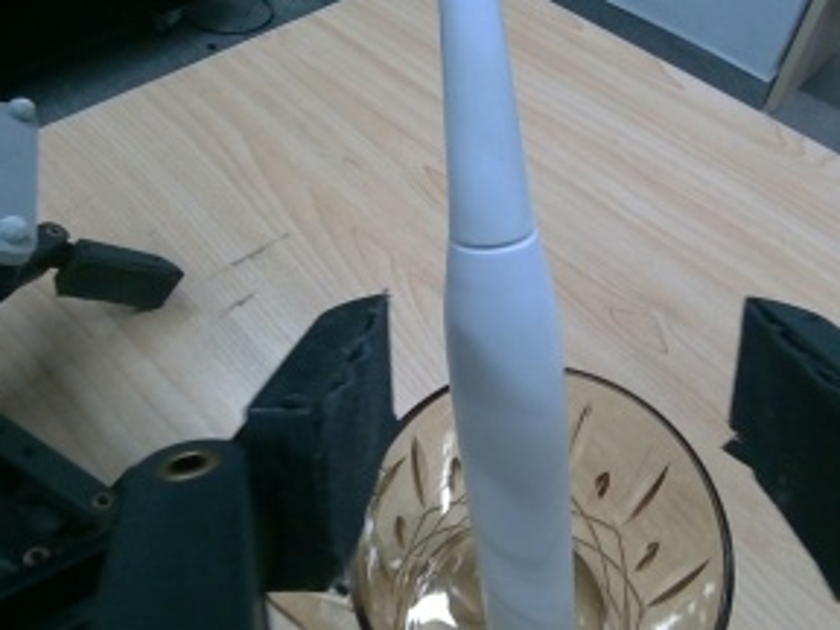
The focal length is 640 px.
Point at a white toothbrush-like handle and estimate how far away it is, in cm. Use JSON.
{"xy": [500, 331], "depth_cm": 11.7}
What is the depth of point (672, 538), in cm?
15.4
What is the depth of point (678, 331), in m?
0.283
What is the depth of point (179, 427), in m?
0.244
